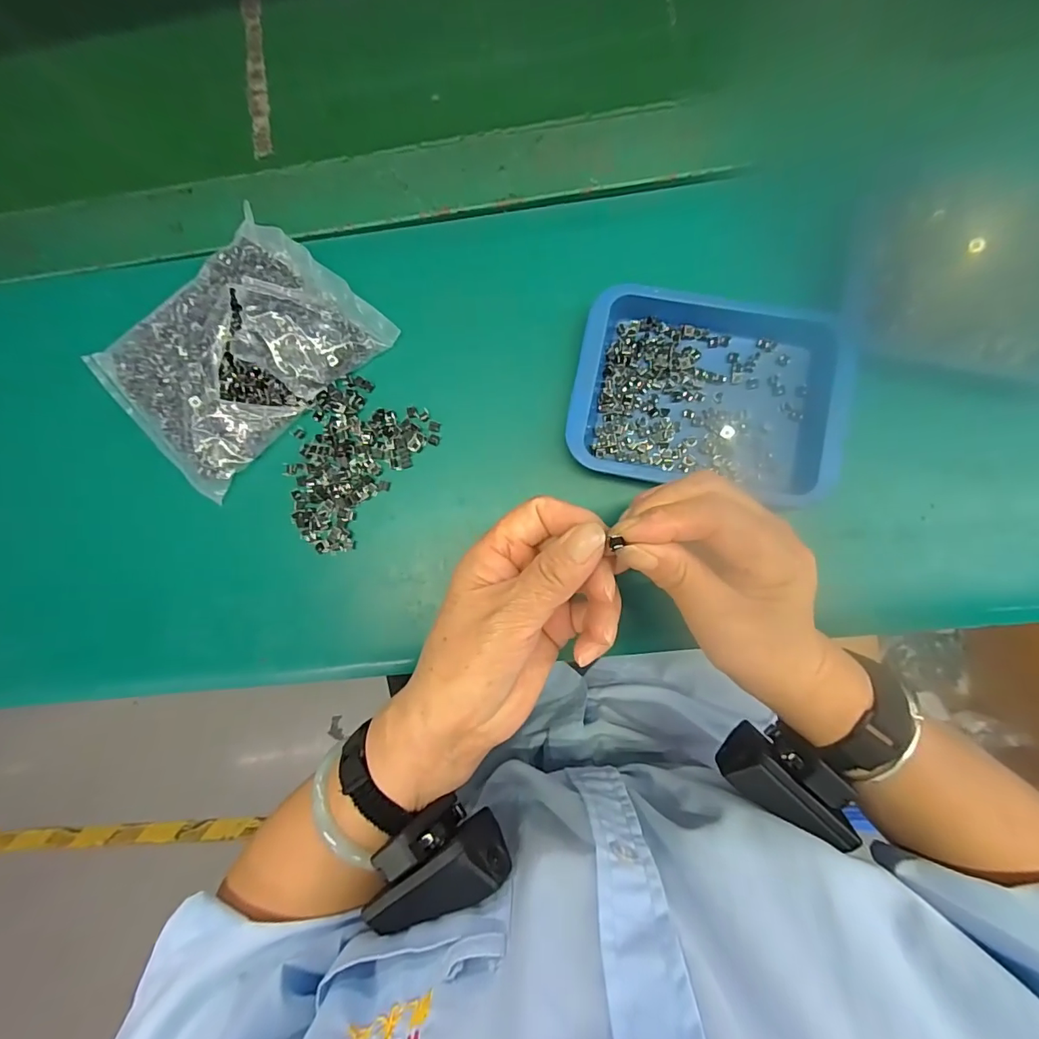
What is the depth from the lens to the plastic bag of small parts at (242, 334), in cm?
31.6
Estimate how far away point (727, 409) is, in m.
0.287
